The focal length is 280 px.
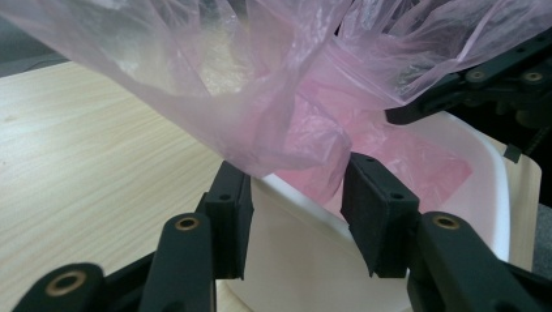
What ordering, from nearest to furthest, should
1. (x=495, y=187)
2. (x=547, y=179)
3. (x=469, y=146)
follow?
(x=495, y=187) → (x=469, y=146) → (x=547, y=179)

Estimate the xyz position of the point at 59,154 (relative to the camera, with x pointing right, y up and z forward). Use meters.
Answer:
(-0.222, 0.001, 0.287)

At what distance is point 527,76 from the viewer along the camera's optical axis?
13.9cm

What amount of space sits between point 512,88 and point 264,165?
0.436 ft

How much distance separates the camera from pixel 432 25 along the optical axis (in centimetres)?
16.6

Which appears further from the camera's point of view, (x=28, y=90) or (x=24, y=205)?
(x=28, y=90)

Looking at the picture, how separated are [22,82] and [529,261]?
62.7cm

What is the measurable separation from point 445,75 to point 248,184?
5.15 inches

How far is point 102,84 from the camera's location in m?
0.377

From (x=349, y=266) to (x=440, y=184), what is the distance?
0.398ft

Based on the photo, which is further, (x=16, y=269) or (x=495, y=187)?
(x=16, y=269)

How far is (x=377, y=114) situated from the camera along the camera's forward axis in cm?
19.5

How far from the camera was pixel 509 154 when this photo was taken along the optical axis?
0.438 metres

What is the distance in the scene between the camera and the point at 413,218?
0.071 m

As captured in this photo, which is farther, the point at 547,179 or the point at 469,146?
the point at 547,179

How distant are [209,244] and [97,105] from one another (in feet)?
1.193

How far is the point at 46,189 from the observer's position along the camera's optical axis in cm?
25.8

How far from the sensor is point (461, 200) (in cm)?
16.5

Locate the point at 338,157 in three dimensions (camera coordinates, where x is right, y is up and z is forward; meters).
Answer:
(0.023, 0.000, 0.103)

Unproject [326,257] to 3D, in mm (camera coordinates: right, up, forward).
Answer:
(19, -39, 108)

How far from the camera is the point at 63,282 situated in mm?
51

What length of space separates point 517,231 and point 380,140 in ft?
0.870

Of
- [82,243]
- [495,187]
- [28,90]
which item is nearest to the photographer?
[495,187]
